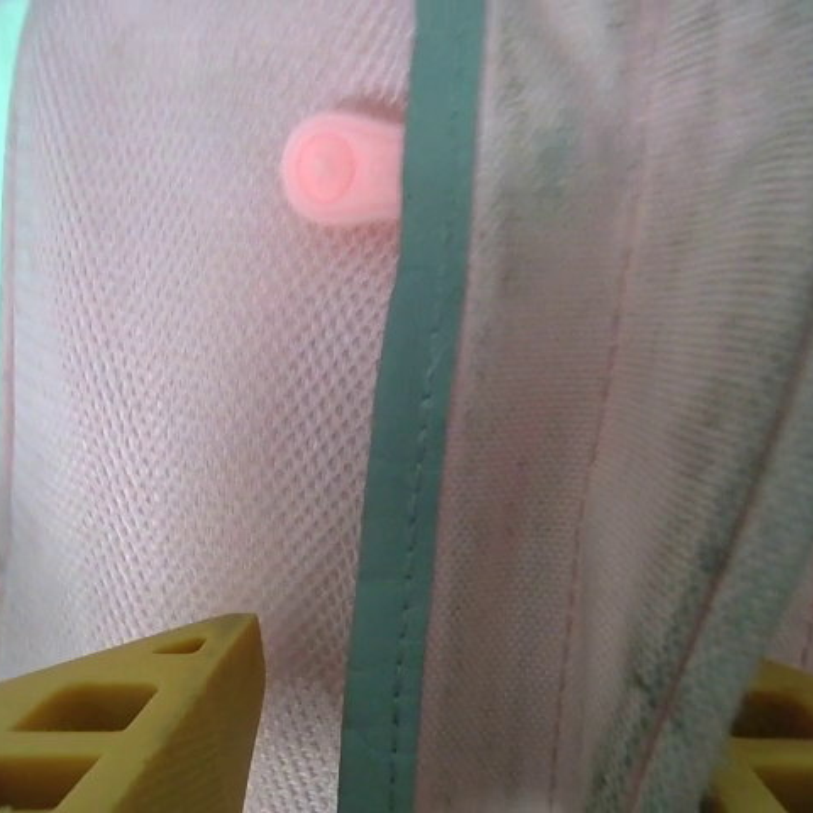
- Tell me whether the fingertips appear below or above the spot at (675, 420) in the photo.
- below
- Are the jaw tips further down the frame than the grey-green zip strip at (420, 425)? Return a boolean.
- true
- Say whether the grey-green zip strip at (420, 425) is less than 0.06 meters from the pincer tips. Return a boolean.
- true
